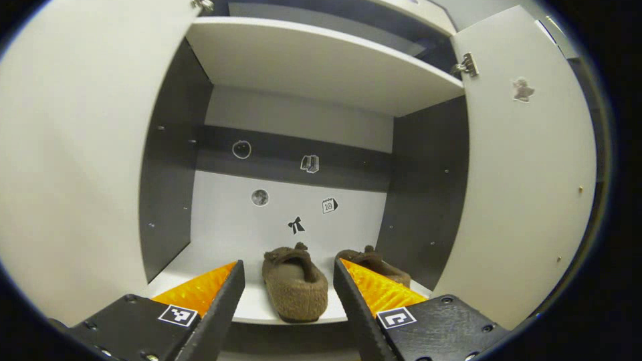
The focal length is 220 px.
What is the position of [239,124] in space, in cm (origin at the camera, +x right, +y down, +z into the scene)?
(-18.7, -14.9, 45.4)

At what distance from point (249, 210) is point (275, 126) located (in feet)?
0.777

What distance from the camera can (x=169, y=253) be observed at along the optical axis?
0.311 m

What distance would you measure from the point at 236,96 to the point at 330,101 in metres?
0.233

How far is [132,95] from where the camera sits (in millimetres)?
131

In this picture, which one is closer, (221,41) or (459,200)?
(221,41)

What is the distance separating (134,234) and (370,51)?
1.413ft

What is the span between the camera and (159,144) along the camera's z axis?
231mm

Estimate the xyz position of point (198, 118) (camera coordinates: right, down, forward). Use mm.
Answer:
(-259, -149, 385)

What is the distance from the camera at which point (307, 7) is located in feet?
0.969

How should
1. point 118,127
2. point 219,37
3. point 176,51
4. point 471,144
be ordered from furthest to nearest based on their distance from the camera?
point 471,144 → point 219,37 → point 176,51 → point 118,127

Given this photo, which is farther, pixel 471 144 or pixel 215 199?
pixel 215 199

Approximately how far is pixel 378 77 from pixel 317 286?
15.50 inches

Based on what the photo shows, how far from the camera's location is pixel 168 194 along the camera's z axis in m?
0.298

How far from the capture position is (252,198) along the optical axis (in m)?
0.489

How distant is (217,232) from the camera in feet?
1.562

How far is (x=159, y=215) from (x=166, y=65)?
0.253 meters

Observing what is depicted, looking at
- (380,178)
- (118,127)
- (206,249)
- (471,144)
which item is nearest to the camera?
(118,127)

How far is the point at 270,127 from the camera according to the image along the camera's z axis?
1.560 ft

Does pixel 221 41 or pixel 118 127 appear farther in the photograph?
pixel 221 41

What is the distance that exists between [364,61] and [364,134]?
26.4cm

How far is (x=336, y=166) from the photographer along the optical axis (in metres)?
0.533

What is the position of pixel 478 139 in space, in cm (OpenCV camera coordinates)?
(26.2, -7.0, 27.5)
